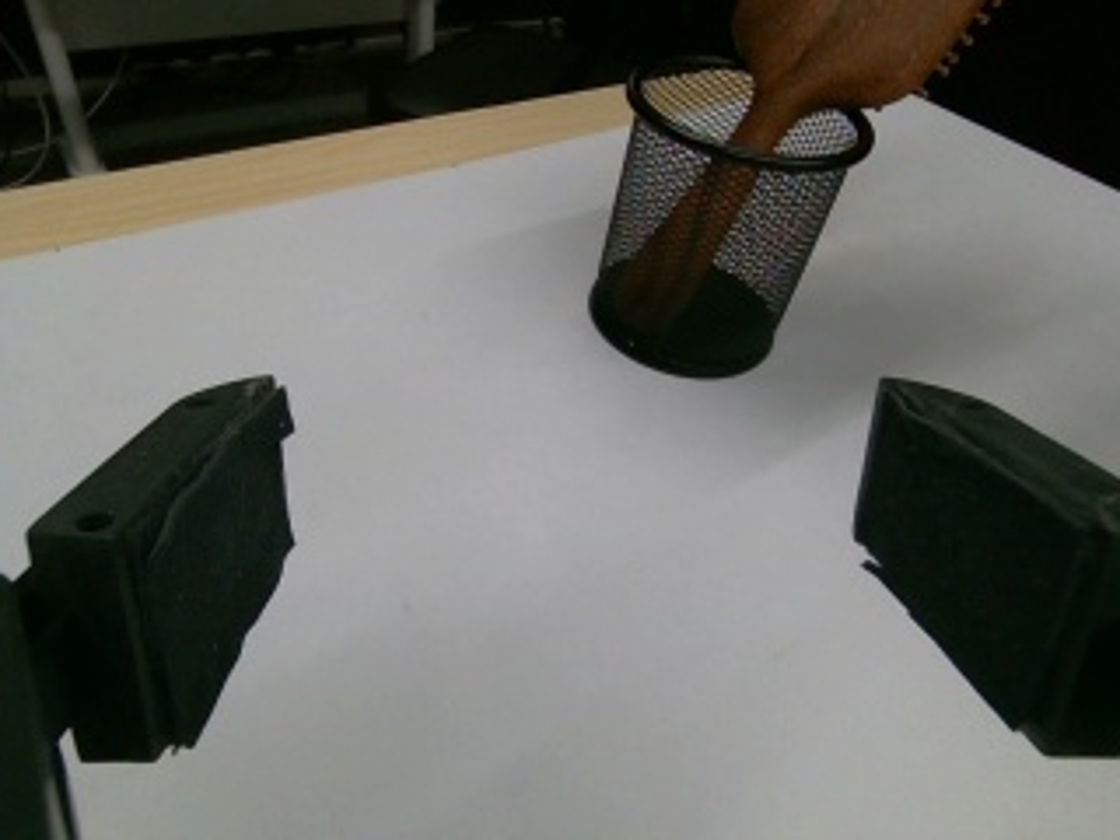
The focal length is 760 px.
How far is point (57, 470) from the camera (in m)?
0.244
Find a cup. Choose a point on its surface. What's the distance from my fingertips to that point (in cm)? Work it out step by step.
Where the fingertips would meet: pixel (592, 433), depth: about 11.2 cm
Cup: pixel (722, 204), depth: about 26.1 cm
Ahead = object depth - fingertip depth = 26.1 - 11.2 = 14.9 cm
Right of the fingertips: about 5.8 cm
Down from the fingertips: about -7.6 cm
Straight-line distance = sqrt(ahead^2 + right^2 + down^2) = sqrt(14.9^2 + 5.8^2 + (-7.6)^2) = 17.7 cm
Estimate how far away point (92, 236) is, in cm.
36.8
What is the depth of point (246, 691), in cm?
20.1
